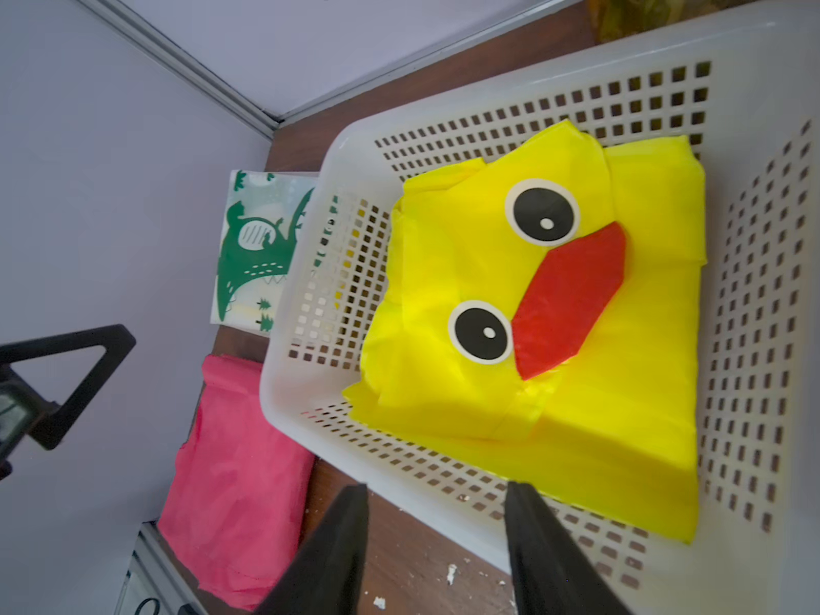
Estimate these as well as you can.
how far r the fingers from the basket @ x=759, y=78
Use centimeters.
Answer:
The gap is 23.3 cm.
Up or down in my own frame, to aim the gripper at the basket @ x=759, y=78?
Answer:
Move up.
